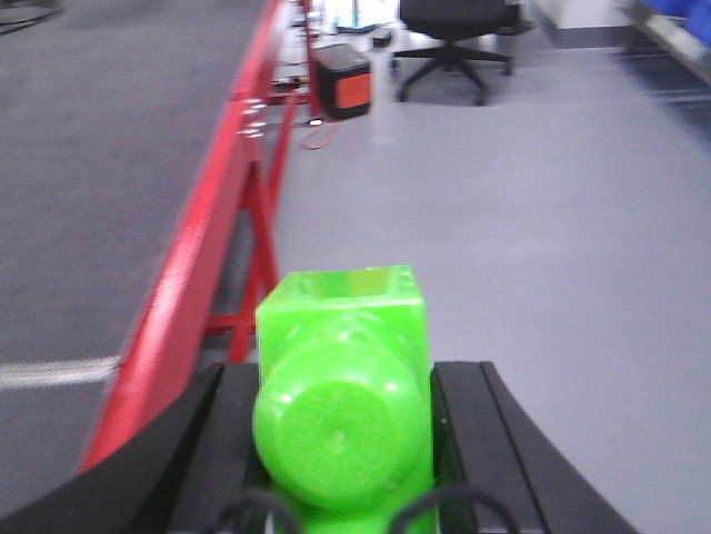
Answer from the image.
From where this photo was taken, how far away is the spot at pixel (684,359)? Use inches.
57.7in.

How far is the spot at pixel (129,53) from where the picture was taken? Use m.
1.233m.

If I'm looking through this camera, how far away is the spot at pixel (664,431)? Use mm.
1316mm.

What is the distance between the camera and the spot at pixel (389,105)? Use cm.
268.3cm.

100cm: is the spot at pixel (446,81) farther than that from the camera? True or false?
True.

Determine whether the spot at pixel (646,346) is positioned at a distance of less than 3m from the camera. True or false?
True.

